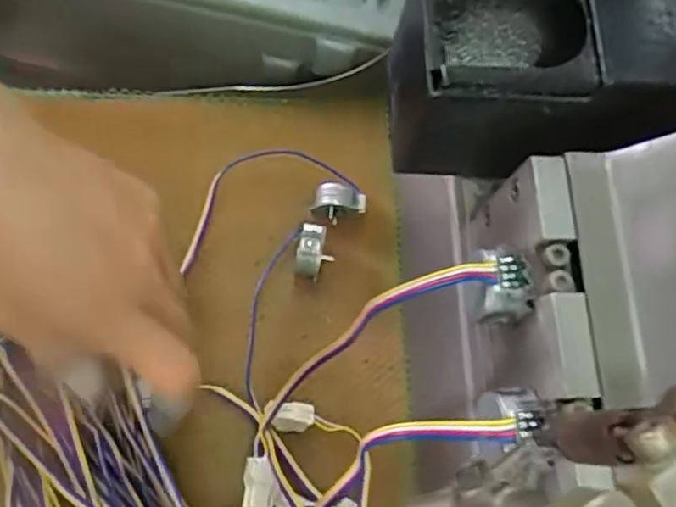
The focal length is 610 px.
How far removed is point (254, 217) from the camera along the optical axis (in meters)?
0.355

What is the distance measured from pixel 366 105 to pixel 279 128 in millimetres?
56

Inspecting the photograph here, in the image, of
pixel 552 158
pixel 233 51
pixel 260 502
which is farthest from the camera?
pixel 233 51

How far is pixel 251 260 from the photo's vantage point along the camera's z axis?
0.351 m

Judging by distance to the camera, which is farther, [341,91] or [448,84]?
[341,91]

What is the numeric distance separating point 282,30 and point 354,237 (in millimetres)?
128

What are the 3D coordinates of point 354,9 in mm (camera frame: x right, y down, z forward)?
(10, -149, 376)

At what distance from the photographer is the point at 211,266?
348 millimetres

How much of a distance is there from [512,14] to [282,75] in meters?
0.185

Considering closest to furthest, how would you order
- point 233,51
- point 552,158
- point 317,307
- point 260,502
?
point 552,158, point 260,502, point 317,307, point 233,51

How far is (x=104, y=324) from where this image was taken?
0.203 m

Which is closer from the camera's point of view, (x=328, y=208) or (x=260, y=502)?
(x=260, y=502)

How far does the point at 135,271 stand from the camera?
217 mm

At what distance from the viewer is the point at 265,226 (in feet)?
1.163

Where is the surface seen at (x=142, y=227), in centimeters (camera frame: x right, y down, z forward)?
(-7.3, -1.0, 22.4)

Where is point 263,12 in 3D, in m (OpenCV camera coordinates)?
(-0.042, -0.136, 0.345)

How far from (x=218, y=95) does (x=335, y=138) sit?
7.6cm

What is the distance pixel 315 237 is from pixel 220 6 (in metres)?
0.142

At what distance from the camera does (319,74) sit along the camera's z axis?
0.380m

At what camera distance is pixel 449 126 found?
210 mm

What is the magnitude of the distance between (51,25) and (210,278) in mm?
195

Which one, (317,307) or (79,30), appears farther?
(79,30)

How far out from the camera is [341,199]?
1.114 feet
